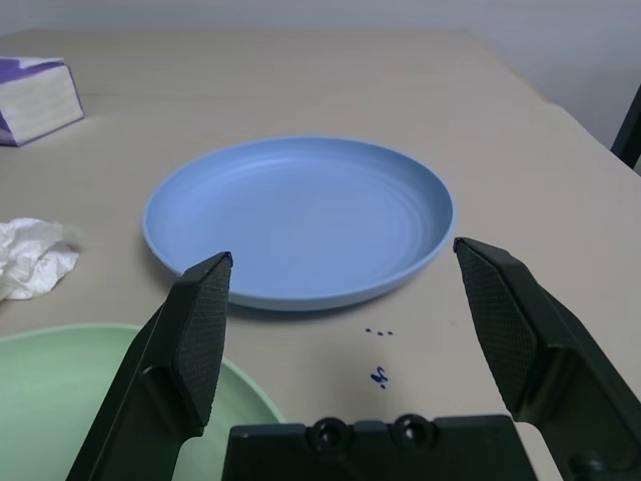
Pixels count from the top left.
I'm wondering how far point (476,421) is from the pale blue round plate at (298,219). -> The vector from the pale blue round plate at (298,219) to point (476,421) has a length of 8.3 inches.
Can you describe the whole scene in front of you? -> I see a beige tabletop with a blue plate in the middle and part of a green plate at the lower left. On the left there is also a crumpled white tissue or cloth and a purple-and-white item near the edge of the view. My two dark gripper fingers are open in the foreground, and there are small dark blue marks on the table.
For this image, determine the depth of the pale blue round plate at (298,219). -> The distance from the camera to the pale blue round plate at (298,219) is 10.4 inches.
From this vantage point, how far off is point (135,368)? -> Point (135,368) sits 3.1 inches from the camera.
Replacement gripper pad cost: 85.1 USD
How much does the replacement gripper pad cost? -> 85.1 USD
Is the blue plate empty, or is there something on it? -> It is empty
Guess how far point (366,344) is from the lens. -> Point (366,344) appears at a camera distance of 7.2 inches.
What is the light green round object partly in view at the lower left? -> A plate
